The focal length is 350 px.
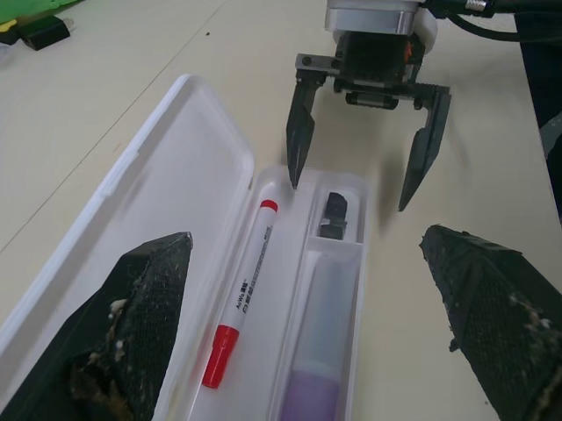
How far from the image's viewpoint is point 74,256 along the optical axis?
139 mm

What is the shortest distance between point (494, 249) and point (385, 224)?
172 mm

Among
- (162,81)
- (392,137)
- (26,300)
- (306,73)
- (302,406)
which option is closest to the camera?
(26,300)

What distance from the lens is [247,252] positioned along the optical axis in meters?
0.23

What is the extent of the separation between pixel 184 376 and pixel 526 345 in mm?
175

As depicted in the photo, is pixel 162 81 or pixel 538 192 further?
pixel 162 81

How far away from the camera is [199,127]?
0.711 feet

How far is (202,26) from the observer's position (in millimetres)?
456

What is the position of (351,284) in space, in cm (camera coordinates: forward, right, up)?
(21.9, 4.5, -4.5)

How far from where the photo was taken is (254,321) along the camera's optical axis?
20.9 cm

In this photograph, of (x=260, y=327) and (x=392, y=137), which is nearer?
(x=260, y=327)

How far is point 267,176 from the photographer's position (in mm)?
275

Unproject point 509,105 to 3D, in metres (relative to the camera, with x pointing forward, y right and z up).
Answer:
(0.318, 0.212, 0.100)

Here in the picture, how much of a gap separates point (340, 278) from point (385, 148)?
12.7 centimetres

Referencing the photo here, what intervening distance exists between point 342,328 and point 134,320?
15.9cm

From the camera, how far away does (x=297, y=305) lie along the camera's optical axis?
0.21 metres

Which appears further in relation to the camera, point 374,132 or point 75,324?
point 374,132

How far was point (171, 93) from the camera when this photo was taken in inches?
7.69

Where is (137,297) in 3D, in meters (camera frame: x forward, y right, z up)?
(0.067, -0.028, -0.016)

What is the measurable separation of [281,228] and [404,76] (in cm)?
12.5

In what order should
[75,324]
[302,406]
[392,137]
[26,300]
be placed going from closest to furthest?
[75,324], [26,300], [302,406], [392,137]

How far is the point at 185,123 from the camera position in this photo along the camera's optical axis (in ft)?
0.68

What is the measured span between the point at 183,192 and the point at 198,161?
0.02m
